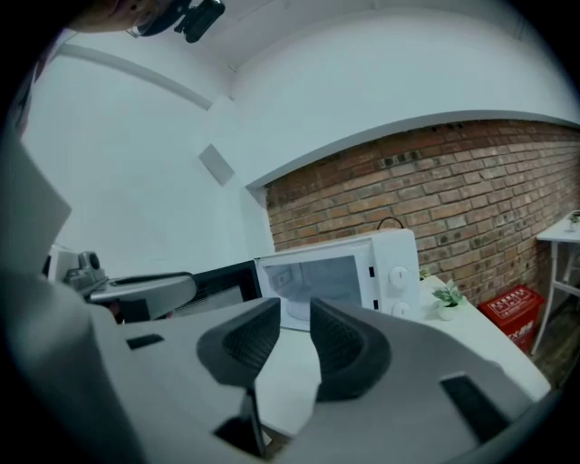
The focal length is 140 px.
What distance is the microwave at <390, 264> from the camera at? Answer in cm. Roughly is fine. The microwave at <390, 264> sits 22 centimetres from the camera.
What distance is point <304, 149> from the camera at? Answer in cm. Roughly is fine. Point <304, 149> sits 59 centimetres from the camera.
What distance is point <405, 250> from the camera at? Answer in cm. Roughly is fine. Point <405, 250> sits 20 centimetres from the camera.
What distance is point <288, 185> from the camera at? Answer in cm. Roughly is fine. Point <288, 185> sits 81 centimetres from the camera.
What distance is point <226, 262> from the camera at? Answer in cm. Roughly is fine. Point <226, 262> sits 71 centimetres from the camera.
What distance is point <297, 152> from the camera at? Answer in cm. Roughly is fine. Point <297, 152> sits 60 centimetres from the camera.
